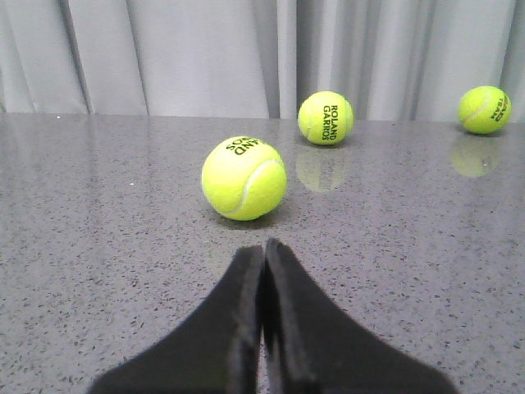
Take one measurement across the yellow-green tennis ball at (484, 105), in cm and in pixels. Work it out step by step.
Physical size ≈ 6.3 cm
Edge pixels: (484, 86), (484, 133)
Size in pixels = 133 − 86 = 47 px
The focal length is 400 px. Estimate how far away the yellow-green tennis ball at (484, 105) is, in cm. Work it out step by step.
Distance from the camera = focal length × physical size / size in pixels = 400 × 6.3 / 47 = 53.6 cm
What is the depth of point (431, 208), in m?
0.355
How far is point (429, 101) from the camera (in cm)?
64.8
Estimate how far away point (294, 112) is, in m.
0.662
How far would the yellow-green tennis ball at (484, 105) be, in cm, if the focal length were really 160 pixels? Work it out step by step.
Distance from the camera = focal length × physical size / size in pixels = 160 × 6.3 / 47 = 21.4 cm
